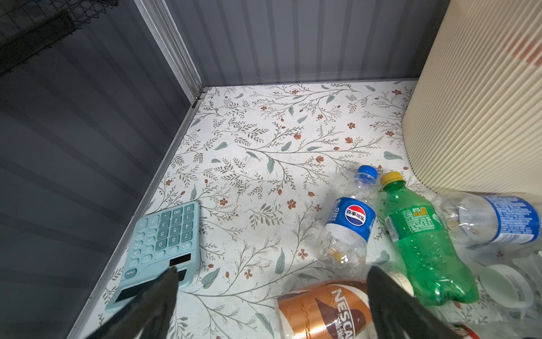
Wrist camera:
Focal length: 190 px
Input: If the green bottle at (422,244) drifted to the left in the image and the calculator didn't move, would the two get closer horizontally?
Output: yes
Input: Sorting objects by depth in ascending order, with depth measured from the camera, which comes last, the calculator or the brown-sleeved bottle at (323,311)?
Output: the calculator
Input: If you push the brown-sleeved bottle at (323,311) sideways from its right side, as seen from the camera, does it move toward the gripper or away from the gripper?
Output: toward the gripper
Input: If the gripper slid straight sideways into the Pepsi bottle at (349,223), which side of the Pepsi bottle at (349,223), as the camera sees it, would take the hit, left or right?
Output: left
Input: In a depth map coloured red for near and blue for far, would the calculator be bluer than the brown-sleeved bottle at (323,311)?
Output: yes
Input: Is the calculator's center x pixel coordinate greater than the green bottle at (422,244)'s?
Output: no
